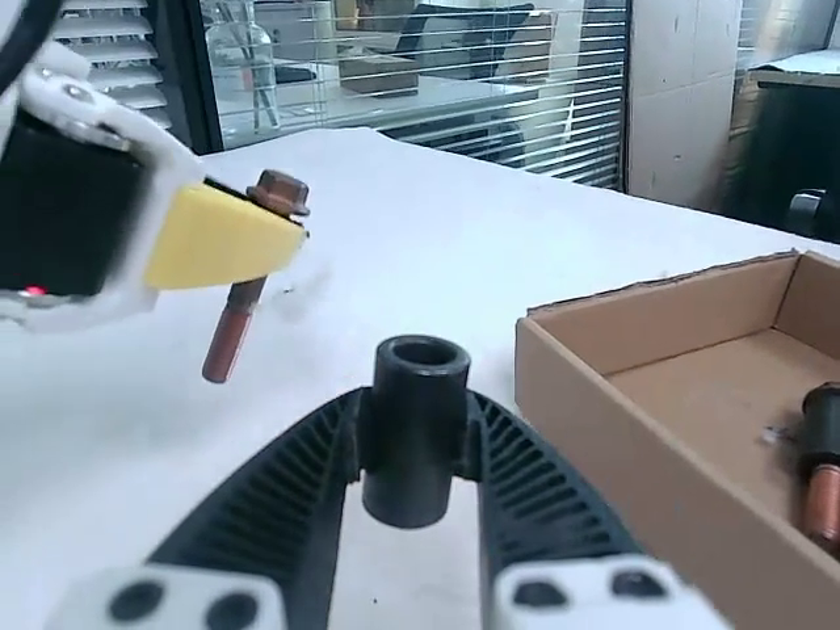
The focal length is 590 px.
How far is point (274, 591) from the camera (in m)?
0.075
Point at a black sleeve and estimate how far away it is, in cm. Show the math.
Location: (418, 425)
Edge pixels: (397, 526), (429, 336)
Apparent size = √((429 - 397)² + (526 - 336)²) = 193 px
Physical size ≈ 4.0 cm
Depth = focal length × physical size / apparent size = 590 × 4.0 / 193 = 12.2 cm
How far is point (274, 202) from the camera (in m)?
0.178
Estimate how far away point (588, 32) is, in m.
1.127
